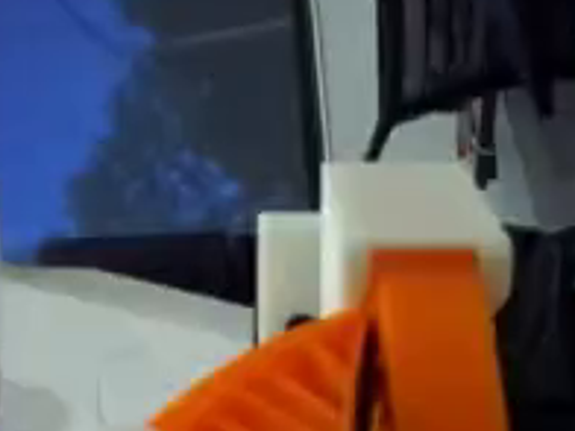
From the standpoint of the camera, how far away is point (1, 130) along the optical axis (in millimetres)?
2788

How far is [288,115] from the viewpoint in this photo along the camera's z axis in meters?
2.717

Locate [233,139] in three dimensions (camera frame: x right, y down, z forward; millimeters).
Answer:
(-124, -184, 2711)

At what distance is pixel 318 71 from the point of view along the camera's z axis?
269.4cm

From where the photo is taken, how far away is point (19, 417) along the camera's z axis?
33.1 centimetres

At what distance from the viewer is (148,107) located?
2773 mm

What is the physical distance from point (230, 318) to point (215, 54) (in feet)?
8.326

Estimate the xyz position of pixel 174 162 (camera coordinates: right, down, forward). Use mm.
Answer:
(-263, -125, 2707)

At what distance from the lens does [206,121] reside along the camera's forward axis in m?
2.737

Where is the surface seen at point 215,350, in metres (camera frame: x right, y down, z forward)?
(-0.019, 0.037, 0.301)

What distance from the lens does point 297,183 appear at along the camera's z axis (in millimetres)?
2646

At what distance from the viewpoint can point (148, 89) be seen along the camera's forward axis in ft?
9.153

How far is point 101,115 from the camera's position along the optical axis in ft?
9.110

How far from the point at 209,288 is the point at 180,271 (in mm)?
11
